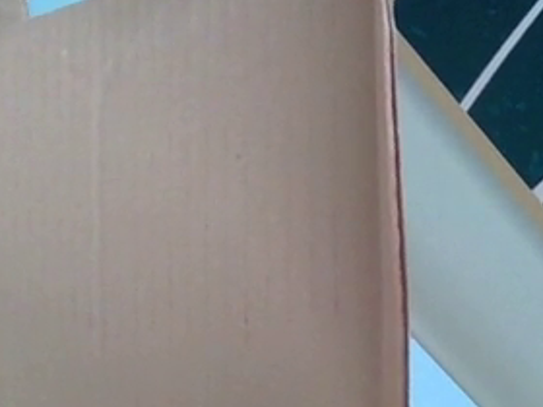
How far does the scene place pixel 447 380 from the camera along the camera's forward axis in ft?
1.563

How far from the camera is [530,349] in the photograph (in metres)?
0.494

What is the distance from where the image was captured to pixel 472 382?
49.9 cm

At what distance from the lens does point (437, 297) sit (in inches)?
19.71

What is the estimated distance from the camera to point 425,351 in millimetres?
481

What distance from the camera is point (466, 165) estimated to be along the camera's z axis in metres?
0.467

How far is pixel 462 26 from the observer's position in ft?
1.447

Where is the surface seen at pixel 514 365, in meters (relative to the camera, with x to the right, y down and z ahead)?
(0.166, 0.110, 0.501)

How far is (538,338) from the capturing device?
1.607 ft

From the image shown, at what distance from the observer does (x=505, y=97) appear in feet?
1.464
